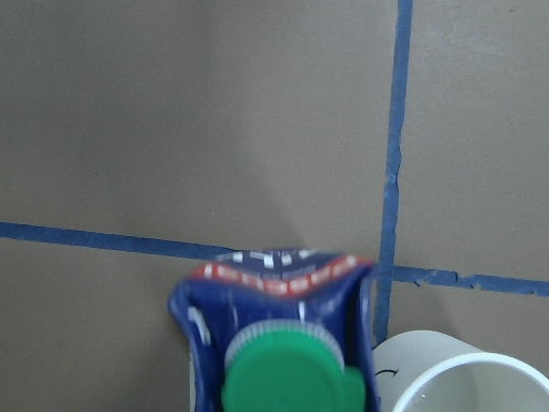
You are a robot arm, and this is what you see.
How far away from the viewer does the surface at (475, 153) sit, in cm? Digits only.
33.3
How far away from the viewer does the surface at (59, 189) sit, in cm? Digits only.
31.3
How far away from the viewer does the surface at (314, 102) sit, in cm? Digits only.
32.8
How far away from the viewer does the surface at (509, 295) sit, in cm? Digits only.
32.7
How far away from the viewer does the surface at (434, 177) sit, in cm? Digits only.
33.0
